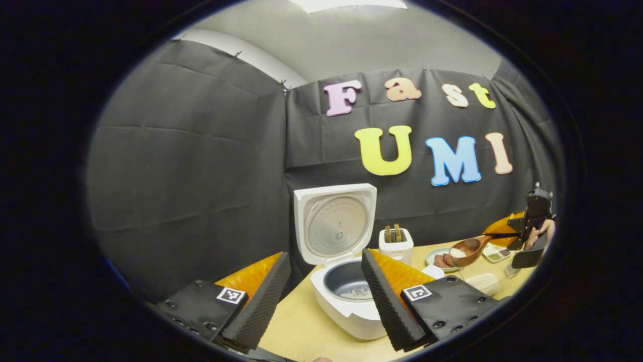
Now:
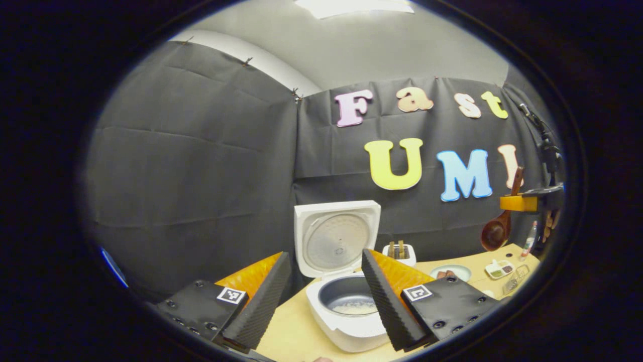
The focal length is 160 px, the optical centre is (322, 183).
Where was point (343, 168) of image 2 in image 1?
[334, 156]
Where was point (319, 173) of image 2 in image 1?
[310, 162]
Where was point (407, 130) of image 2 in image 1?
[396, 118]
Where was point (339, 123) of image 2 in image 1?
[329, 113]
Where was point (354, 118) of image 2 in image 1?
[344, 108]
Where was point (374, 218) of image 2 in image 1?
[371, 201]
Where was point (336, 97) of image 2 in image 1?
[325, 88]
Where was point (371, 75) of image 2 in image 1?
[359, 67]
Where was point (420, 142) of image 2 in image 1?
[409, 129]
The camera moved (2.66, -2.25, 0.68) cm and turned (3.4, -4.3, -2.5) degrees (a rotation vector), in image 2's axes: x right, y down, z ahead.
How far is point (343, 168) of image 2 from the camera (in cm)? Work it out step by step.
In image 1: (334, 156)
Lens distortion: small
Without the rotation = (334, 156) rotated by (-3.4, 4.3, 2.5) degrees = (347, 166)
Shift in x = 347 − 343 = 4 px, too small to triangulate
Estimated depth ≈ 100.7 cm
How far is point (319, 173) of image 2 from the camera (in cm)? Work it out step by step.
In image 1: (310, 162)
Lens distortion: small
Without the rotation = (310, 162) rotated by (-3.4, 4.3, 2.5) degrees = (323, 171)
Shift in x = 323 − 319 = 4 px, too small to triangulate
Estimated depth ≈ 108.6 cm
